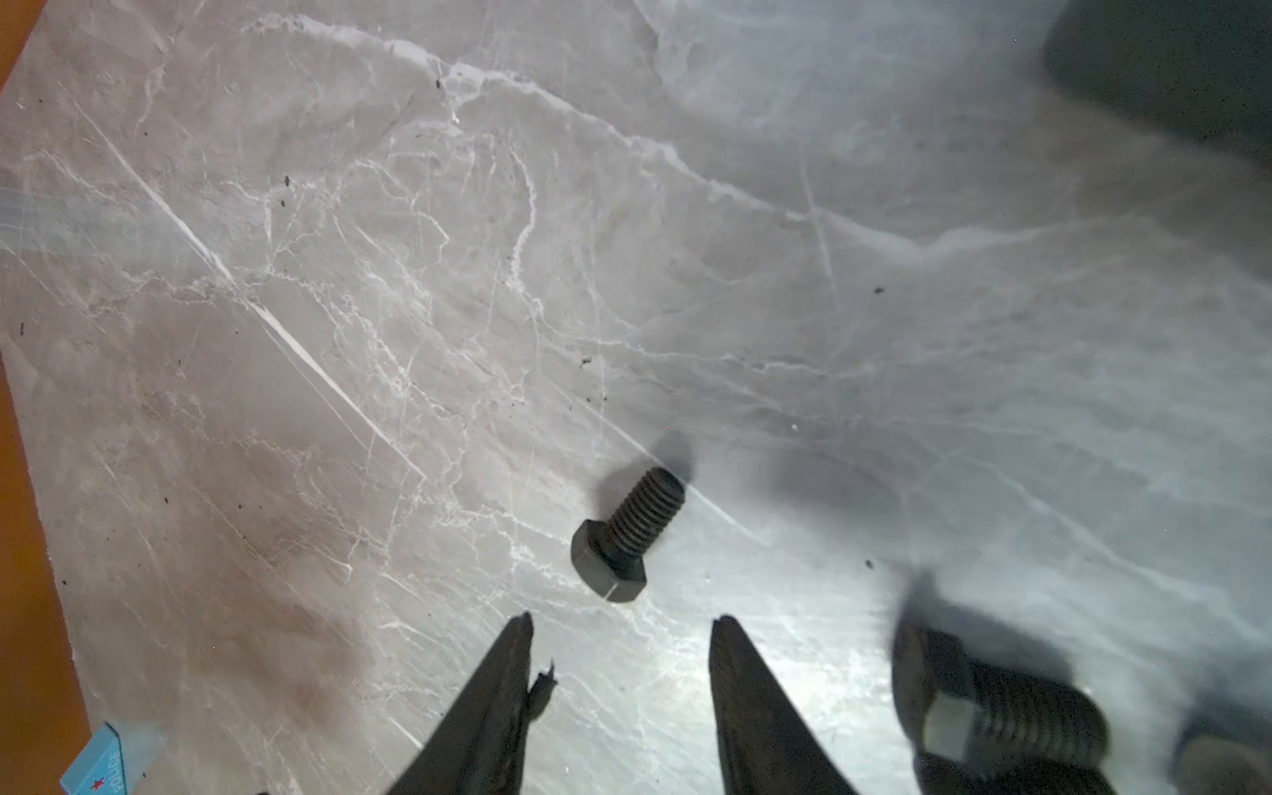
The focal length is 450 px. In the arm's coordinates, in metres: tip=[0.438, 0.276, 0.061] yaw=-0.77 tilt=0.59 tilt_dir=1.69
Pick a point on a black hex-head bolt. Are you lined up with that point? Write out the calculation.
Black hex-head bolt: at (607, 548)
Going straight down, the gripper lands at: (683, 552)
Offset right in the image ~ -0.018 m
Offset up in the image ~ 0.005 m
Image right, in the arm's axes = (cos(yaw), sin(yaw)) = (cos(-0.77), sin(-0.77)) = (0.718, -0.696)
Image up, in the arm's axes = (-sin(yaw), cos(yaw)) = (0.696, 0.718)
Move = offset right * image right + offset up * image up = -0.018 * (0.718, -0.696) + 0.005 * (0.696, 0.718) = (-0.009, 0.016) m
Goal = tip + move = (0.438, 0.276) + (-0.009, 0.016) = (0.429, 0.292) m
Length of the move = sqrt((-0.009)**2 + 0.016**2) = 0.018 m
Lined up (within 0.02 m)? 0.018 < 0.02, so yes
